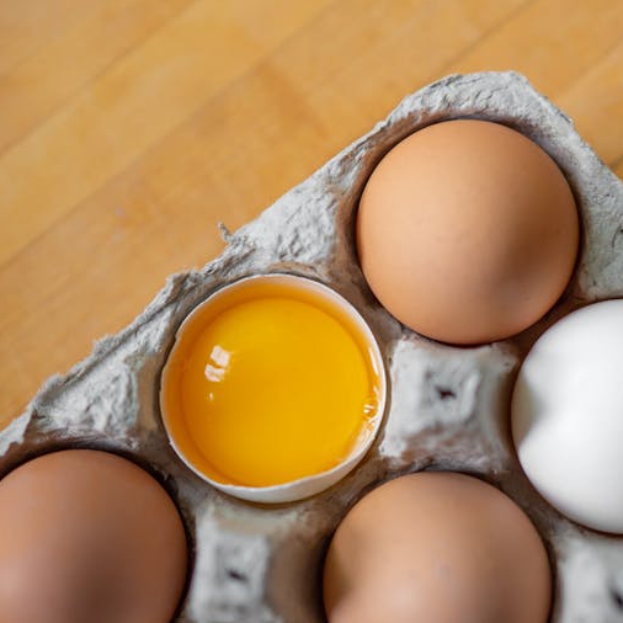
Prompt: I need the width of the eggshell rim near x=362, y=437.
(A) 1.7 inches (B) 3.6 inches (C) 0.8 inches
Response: (A)

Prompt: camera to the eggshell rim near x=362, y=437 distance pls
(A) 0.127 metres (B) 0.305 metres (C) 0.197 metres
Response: (B)

